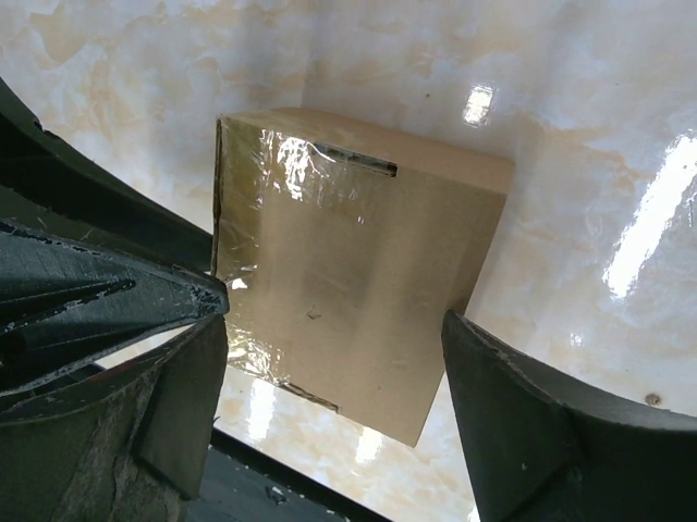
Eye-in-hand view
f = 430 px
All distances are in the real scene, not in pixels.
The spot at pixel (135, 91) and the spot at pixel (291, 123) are 0.13 m apart.
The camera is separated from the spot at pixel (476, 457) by 0.11 m.
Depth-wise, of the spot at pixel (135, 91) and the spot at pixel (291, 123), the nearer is the spot at pixel (291, 123).
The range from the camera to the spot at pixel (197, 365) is 0.12 m.
